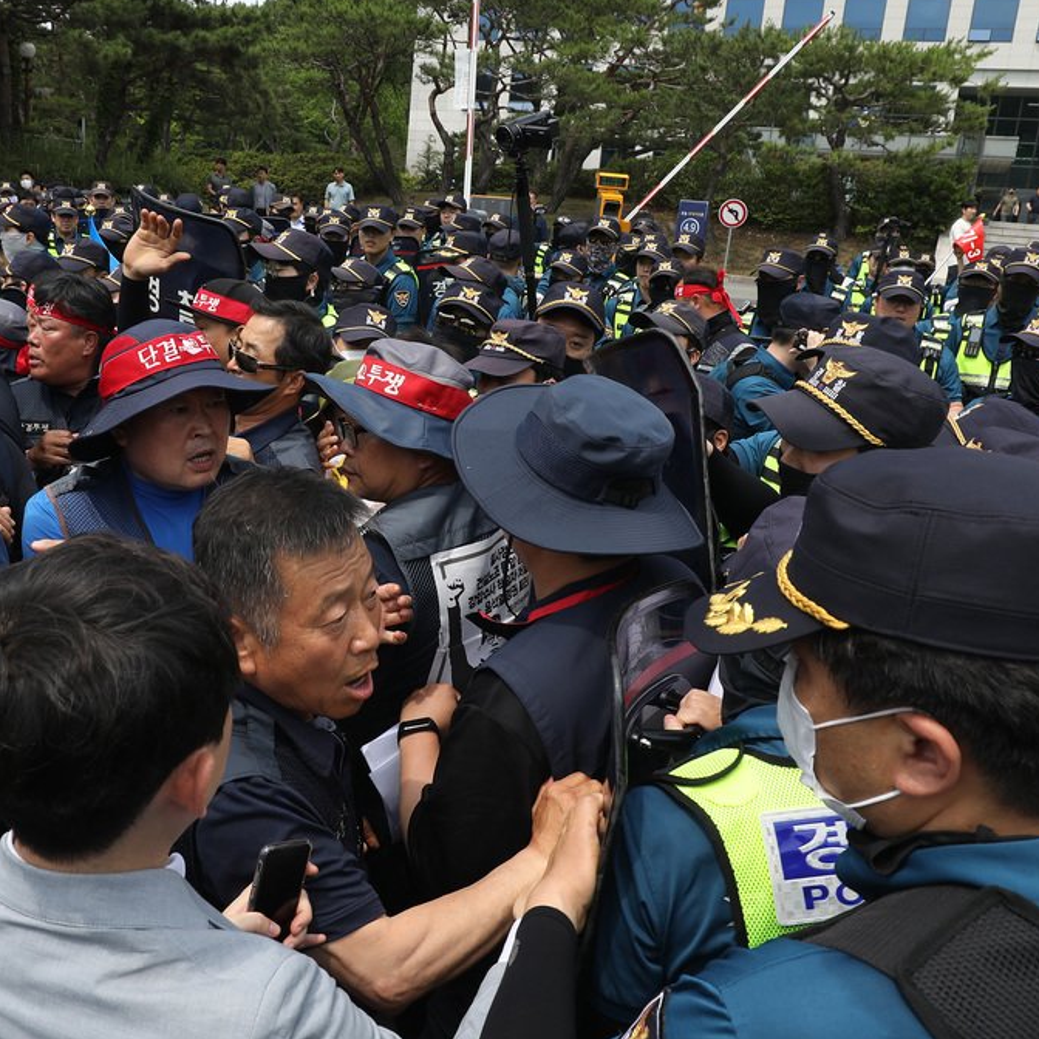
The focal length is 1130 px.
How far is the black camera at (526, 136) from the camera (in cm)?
521.9
